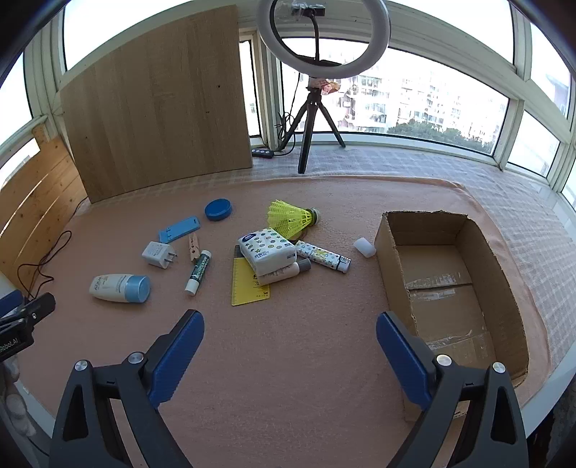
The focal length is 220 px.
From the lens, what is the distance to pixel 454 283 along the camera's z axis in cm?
25.2

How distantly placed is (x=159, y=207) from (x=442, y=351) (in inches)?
21.95

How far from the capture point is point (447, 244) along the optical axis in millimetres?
297

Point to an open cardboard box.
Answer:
(504, 288)

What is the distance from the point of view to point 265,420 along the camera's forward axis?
0.575 ft

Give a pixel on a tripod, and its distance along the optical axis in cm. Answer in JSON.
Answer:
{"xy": [313, 108], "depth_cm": 40.7}

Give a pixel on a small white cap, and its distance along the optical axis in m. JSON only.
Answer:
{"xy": [364, 247], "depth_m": 0.304}

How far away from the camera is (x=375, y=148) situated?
0.545m

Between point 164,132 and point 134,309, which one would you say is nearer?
point 134,309

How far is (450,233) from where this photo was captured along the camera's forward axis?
0.284 meters

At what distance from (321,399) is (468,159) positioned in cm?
83.6

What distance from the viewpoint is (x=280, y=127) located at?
0.482m

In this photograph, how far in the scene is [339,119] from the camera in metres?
0.534

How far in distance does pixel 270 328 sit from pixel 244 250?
4.13 inches

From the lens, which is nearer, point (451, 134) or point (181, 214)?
point (181, 214)

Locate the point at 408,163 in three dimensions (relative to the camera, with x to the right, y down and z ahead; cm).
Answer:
(31.4, -22.5, 49.1)

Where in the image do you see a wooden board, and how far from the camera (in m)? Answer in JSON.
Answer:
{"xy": [158, 104], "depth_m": 0.354}

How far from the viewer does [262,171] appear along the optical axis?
0.473m

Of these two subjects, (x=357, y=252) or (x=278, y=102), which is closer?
(x=357, y=252)

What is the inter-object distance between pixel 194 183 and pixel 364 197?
1.227ft

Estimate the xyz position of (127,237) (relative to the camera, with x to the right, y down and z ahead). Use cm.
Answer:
(-32.8, -2.3, 36.4)
